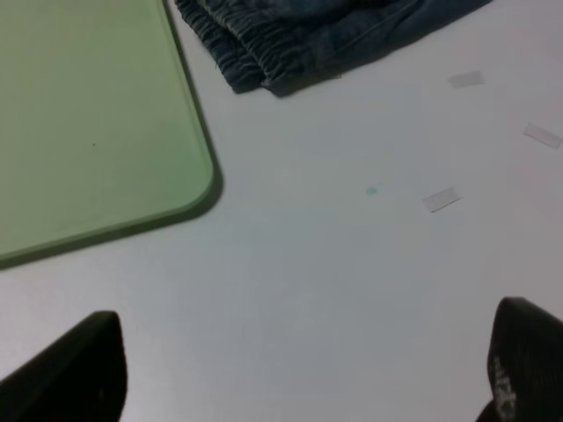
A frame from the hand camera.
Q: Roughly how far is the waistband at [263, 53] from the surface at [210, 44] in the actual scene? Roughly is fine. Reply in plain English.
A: Straight-line distance, the waistband at [263, 53] to the surface at [210, 44]: 5 cm.
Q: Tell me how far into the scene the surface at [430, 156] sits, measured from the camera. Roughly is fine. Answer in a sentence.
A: Measured from the camera, the surface at [430, 156] is 41 cm away.
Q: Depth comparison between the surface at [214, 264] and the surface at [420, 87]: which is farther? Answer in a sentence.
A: Comparing the surface at [420, 87] and the surface at [214, 264], the more distant object is the surface at [420, 87].
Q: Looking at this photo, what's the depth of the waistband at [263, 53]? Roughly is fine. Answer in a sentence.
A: Along the camera's viewing axis, the waistband at [263, 53] is 44 cm out.
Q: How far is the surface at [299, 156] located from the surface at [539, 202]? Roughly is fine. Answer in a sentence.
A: The real-world distance between the surface at [299, 156] and the surface at [539, 202] is approximately 18 cm.
